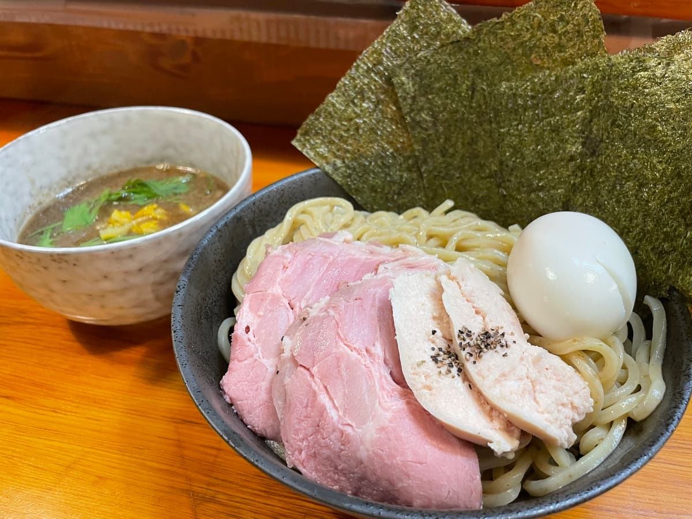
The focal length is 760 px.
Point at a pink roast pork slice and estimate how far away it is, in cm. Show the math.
Location: (367, 406)
Opposite edges: (315, 304), (417, 506)
Size in the image = sqrt((417 - 315)^2 + (506 - 304)^2) = 226 px
Actual size: about 7.6 cm
Depth = focal length * actual size / size in the image = 760 * 7.6 / 226 = 25.6 cm
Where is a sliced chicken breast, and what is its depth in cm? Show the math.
Location: (511, 360)
Opposite edges: (445, 275), (574, 442)
Size in the image = sqrt((574 - 445)^2 + (442 - 275)^2) = 211 px
Actual size: about 7.2 cm
Depth = focal length * actual size / size in the image = 760 * 7.2 / 211 = 25.9 cm
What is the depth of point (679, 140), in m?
0.295
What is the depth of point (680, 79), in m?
0.293
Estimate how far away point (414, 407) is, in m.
0.258
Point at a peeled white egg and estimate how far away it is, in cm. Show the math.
Location: (572, 277)
Opposite edges: (522, 231), (623, 324)
Size in the image = sqrt((623 - 522)^2 + (324 - 231)^2) = 137 px
Actual size: about 5.0 cm
Depth = focal length * actual size / size in the image = 760 * 5.0 / 137 = 27.7 cm
